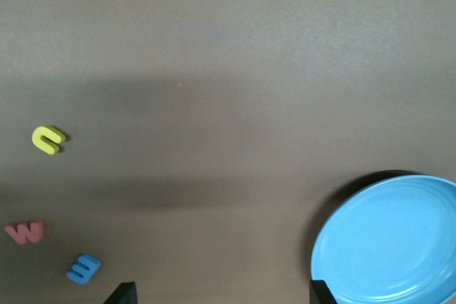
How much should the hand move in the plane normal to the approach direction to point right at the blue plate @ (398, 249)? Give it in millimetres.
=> 198 millimetres to the right, 46 millimetres down
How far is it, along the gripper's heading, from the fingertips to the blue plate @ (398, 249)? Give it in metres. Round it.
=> 0.18 metres
